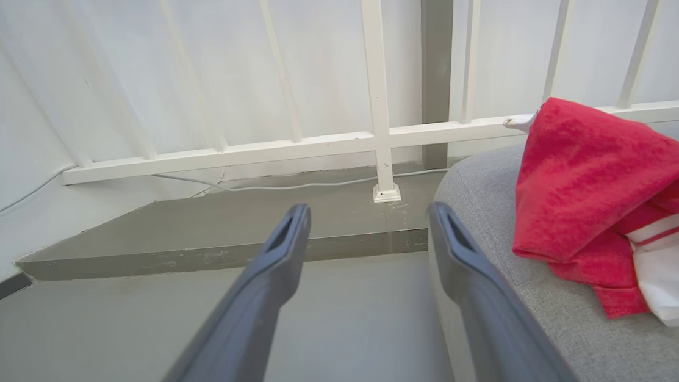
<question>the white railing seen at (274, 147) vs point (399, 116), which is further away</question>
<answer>point (399, 116)</answer>
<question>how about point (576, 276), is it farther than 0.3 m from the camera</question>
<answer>nope</answer>
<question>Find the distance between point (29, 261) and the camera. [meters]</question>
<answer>approx. 0.822 m</answer>
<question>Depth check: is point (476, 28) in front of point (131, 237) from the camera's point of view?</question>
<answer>yep</answer>
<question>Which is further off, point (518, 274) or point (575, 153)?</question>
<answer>point (518, 274)</answer>
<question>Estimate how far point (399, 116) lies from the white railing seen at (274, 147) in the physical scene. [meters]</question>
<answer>approx. 0.446 m</answer>
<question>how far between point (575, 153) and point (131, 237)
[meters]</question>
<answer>approx. 0.993 m</answer>
